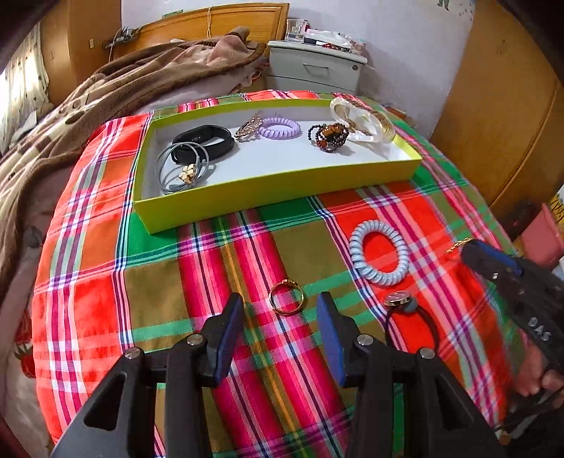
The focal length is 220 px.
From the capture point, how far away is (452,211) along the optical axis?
0.20 metres

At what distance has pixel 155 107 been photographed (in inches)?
14.46

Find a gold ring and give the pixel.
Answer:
[286, 296]

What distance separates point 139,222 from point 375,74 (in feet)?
4.04

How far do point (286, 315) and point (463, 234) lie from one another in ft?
0.72

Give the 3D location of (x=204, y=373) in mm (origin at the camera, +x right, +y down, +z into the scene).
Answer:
(-26, 46, 63)

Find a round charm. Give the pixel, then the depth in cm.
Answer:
[398,299], 12.0 cm

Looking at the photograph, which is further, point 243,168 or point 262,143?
point 262,143

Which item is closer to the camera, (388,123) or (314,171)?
(314,171)

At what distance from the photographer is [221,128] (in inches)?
8.16

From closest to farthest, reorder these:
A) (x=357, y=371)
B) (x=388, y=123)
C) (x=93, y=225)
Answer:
(x=357, y=371), (x=93, y=225), (x=388, y=123)

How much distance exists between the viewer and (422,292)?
0.14 meters

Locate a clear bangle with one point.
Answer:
[363,122]

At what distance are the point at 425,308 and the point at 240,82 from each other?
86.1cm

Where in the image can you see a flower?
(183, 169)

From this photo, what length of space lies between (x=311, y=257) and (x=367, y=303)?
0.05 m

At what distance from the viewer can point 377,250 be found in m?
0.15

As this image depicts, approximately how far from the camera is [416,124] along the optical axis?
40.43 inches

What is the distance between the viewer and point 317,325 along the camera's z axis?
12.1cm

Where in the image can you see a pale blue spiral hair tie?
(379, 252)

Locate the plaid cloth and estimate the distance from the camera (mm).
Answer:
(106, 282), 116 mm

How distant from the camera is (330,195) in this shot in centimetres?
18.4

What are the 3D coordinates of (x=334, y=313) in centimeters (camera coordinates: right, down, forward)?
(2.6, 3.4, 9.7)
